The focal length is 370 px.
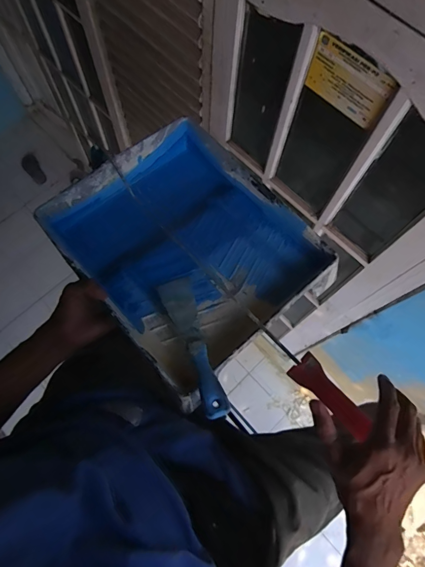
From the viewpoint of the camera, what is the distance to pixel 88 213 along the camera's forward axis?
1.933 ft

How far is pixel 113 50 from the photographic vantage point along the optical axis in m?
1.192

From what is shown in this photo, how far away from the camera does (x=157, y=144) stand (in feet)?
1.954

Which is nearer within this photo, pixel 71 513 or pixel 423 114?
pixel 71 513

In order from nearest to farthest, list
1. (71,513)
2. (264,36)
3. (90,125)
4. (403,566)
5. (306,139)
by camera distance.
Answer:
1. (71,513)
2. (264,36)
3. (306,139)
4. (90,125)
5. (403,566)

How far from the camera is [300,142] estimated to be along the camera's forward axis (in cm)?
115.4

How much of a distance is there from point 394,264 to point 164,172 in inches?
21.79

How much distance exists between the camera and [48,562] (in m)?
0.233

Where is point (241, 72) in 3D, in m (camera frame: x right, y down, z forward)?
(0.063, -0.462, 0.801)

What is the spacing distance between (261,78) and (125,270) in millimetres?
536

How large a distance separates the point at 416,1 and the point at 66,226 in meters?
0.564

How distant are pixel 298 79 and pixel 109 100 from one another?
100.1 centimetres

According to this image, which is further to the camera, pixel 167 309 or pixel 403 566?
pixel 403 566

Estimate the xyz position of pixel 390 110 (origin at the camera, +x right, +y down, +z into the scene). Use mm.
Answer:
(280, -273, 576)

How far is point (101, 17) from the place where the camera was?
42.01 inches

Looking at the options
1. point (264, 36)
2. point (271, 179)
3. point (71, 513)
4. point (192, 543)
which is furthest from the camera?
point (271, 179)

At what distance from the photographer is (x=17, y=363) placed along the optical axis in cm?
46.1

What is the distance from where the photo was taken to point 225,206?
587 millimetres

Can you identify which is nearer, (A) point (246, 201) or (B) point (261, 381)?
(A) point (246, 201)

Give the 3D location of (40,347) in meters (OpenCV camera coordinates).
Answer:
(-0.224, 0.084, 0.474)

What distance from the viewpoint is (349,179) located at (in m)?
0.744

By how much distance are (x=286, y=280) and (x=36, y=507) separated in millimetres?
391

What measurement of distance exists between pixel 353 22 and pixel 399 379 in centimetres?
102.4
